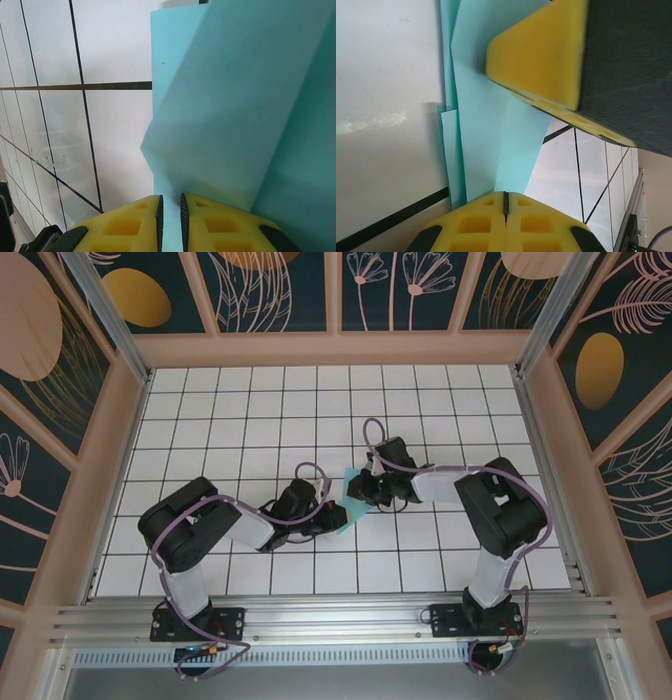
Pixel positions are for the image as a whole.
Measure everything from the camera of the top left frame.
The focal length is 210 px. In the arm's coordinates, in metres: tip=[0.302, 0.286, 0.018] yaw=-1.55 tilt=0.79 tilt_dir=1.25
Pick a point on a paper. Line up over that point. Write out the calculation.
Paper: pixel (236, 104)
Spot straight below the gripper: (180, 199)
Error right in the image ≈ 0.026 m
Error up in the image ≈ 0.046 m
Image right, in the arm's axes = (cos(yaw), sin(yaw)) = (cos(-1.55), sin(-1.55)) = (0.021, -1.000)
Image up, in the arm's axes = (-sin(yaw), cos(yaw)) = (1.000, 0.021)
Move = error right * image right + error up * image up = 0.026 * (0.021, -1.000) + 0.046 * (1.000, 0.021) = (0.047, -0.025) m
Target = tip + move = (0.302, 0.286) + (0.047, -0.025) = (0.349, 0.261) m
Length of the move = sqrt(0.047^2 + (-0.025)^2) = 0.053 m
Already lined up (within 0.02 m)? 0.053 >= 0.02, so no
